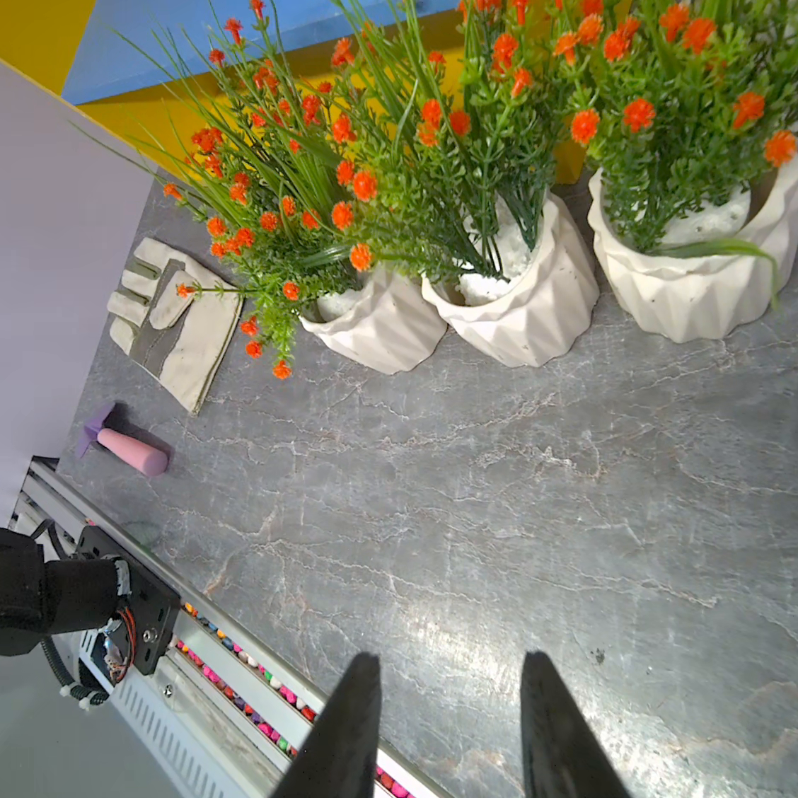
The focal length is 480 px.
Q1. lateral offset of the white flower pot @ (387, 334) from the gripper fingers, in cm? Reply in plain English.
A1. I need to move sideways to line up with the white flower pot @ (387, 334), and the move is 4.0 centimeters left.

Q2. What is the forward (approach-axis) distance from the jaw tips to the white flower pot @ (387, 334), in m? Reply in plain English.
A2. Along the tool axis, the white flower pot @ (387, 334) sits beyond the tool tip by 0.235 meters.

